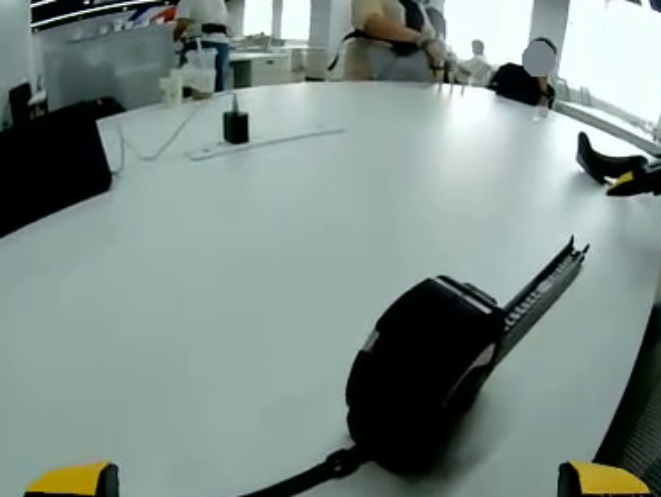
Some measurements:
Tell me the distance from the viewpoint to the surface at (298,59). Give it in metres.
5.109

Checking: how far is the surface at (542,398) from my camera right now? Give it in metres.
0.214

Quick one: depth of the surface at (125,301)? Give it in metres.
0.279

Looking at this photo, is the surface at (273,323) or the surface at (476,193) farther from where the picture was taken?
surface at (476,193)

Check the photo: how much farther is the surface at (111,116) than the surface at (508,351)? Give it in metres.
0.703

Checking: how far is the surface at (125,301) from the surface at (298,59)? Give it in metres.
5.621

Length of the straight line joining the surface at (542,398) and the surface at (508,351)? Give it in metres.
0.045

